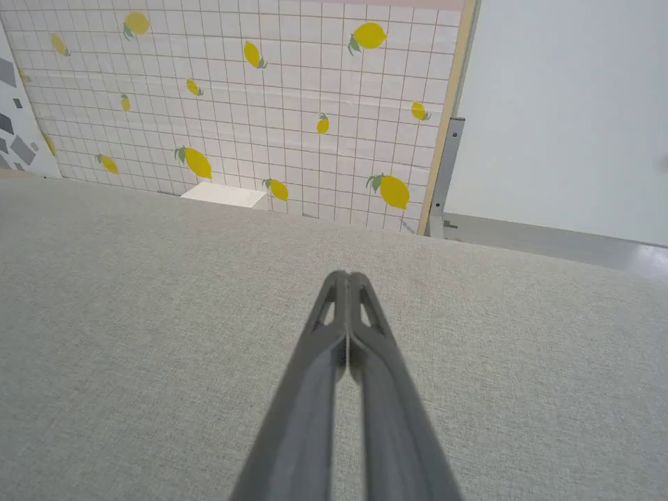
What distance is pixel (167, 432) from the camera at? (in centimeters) 21 centimeters.
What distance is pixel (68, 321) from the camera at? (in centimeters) 28 centimeters.
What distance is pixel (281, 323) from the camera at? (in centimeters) 29 centimeters.
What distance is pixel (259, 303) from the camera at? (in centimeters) 31 centimeters.
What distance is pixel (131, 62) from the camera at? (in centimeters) 91 centimeters.
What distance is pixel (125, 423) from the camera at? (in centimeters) 22 centimeters.
